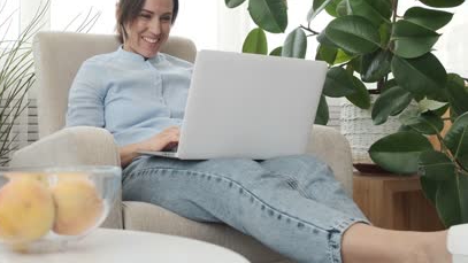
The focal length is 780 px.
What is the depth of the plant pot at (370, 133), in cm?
240.2
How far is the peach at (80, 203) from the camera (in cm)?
86.0
